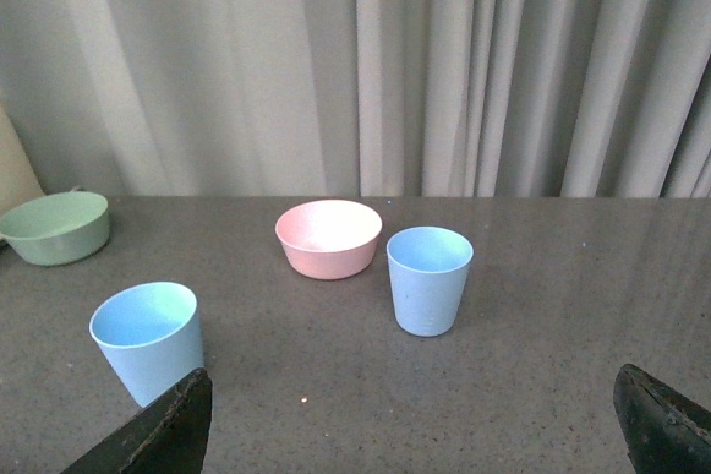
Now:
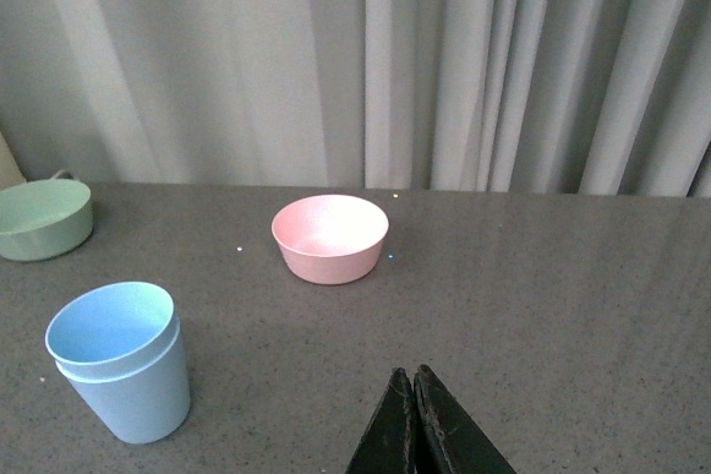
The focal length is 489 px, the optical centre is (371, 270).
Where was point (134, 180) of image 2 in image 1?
[144, 194]
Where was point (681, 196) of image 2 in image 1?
[654, 197]
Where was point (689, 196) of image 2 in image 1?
[662, 197]
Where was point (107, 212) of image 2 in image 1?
[121, 222]
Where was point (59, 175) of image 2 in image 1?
[77, 189]
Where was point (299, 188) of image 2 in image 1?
[299, 197]
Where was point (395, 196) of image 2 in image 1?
[389, 202]
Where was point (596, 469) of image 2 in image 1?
[571, 428]
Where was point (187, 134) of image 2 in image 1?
[195, 149]
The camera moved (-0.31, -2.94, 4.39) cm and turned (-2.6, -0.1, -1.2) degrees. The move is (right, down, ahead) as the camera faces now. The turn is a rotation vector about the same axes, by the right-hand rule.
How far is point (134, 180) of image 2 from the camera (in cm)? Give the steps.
In image 1: (144, 194)
Lens distortion: small
Corrected for the turn = (144, 194) rotated by (2.6, 0.1, 1.2) degrees = (145, 166)
Disparity in y = 166 - 180 = -14 px
Pixels from centre = 166 - 270 = -104 px
Depth = (focal length * move down - pixels from centre * move ahead) / disparity = (489 * (-2.94) - (-104) * 4.39) / (-14) = (-1437.66 - (-456.56)) / (-14) = -981.1 / (-14) = 70.1 cm
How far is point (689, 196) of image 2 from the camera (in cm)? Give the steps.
In image 1: (662, 197)
Lens distortion: small
Corrected for the turn = (662, 197) rotated by (2.6, 0.1, 1.2) degrees = (667, 180)
Disparity in x = 667 - 689 = -22 px
Pixels from centre = 667 - 371 = 296 px
Depth = (focal length * move right - pixels from centre * move ahead) / disparity = (489 * (-0.31) - 296 * 4.39) / (-22) = (-151.59 - 1299.44) / (-22) = -1451.03 / (-22) = 66.0 cm
